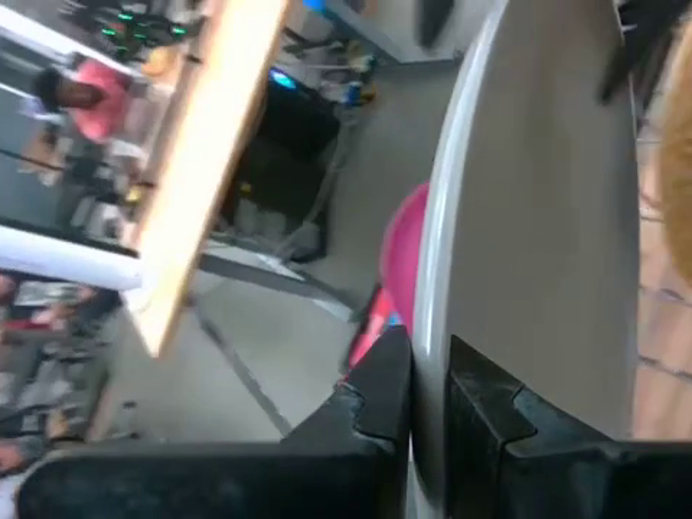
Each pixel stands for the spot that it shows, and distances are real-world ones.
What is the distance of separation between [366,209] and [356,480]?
2158mm

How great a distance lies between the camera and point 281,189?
7.324 feet

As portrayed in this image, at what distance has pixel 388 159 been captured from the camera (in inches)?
84.73

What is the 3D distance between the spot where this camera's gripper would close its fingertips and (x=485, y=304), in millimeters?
27

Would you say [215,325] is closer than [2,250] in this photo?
No

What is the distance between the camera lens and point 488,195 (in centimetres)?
12.5

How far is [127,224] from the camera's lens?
2.23m

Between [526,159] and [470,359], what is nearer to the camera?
[470,359]

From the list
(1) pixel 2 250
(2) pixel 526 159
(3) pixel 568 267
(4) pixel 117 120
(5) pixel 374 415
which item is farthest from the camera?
(4) pixel 117 120

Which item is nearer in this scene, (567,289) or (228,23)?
(567,289)

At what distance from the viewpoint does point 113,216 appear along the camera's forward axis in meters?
2.44

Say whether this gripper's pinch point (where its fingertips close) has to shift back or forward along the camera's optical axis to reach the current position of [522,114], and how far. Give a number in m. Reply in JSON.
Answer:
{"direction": "forward", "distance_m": 0.026}

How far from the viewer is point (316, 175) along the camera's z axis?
2373mm

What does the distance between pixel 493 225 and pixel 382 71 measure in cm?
245.1

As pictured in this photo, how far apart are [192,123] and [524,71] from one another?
6.617ft

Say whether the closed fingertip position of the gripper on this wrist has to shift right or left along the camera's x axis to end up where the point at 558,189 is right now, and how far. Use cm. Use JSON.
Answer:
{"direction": "right", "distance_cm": 5.5}

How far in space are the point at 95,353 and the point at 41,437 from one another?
2263mm

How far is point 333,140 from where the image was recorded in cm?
252.4

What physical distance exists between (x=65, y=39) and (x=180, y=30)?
1.22 meters

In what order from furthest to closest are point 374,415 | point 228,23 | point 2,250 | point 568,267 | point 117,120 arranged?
1. point 117,120
2. point 228,23
3. point 2,250
4. point 568,267
5. point 374,415

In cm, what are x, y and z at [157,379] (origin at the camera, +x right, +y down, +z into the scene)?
(-142.1, 91.5, 362.7)

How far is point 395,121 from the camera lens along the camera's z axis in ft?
7.17

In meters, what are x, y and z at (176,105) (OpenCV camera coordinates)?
(-0.777, -0.709, 2.210)

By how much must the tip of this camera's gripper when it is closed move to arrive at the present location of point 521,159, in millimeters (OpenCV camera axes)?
(35, -50, 28)

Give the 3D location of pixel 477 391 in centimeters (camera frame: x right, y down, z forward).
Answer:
(2.0, 2.0, 7.1)

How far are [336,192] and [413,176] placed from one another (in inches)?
20.88

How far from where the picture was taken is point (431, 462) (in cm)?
8.4
